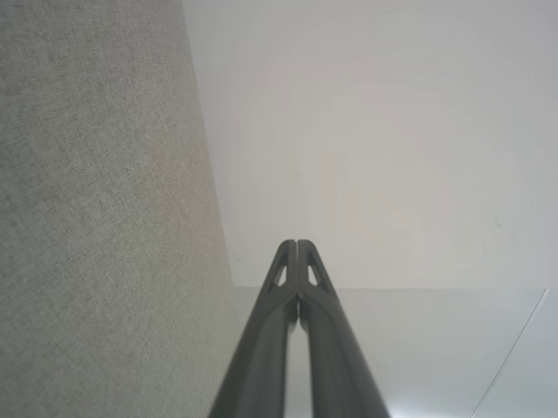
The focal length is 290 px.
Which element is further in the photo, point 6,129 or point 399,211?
point 399,211

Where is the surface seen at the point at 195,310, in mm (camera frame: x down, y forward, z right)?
(116, 334, -95)

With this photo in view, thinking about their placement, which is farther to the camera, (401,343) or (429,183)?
(401,343)

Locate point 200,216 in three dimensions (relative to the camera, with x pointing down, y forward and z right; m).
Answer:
(0.009, 0.350, -0.094)

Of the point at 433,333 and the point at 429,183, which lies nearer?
the point at 429,183

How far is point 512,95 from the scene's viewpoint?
38.4cm

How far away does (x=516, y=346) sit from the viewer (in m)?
0.671

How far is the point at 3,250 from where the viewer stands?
0.132m

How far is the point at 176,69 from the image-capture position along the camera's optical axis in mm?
294

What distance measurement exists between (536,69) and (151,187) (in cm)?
51.2

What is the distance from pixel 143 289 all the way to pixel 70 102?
0.467ft

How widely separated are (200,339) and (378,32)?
490 mm

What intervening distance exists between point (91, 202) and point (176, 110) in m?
0.148

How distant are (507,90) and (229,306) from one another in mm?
545

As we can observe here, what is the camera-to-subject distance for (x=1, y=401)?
133 mm

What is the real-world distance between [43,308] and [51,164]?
75mm

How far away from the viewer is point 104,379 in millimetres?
196

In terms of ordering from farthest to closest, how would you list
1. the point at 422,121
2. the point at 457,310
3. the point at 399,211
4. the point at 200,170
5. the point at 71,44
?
the point at 457,310 → the point at 399,211 → the point at 422,121 → the point at 200,170 → the point at 71,44

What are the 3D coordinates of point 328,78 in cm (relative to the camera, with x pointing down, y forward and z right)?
(-21.6, 45.6, 8.0)

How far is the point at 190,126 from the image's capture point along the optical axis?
1.072 feet

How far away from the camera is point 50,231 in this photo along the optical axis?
0.154 meters

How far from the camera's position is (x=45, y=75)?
14.9 cm

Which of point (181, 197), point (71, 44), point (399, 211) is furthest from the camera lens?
point (399, 211)
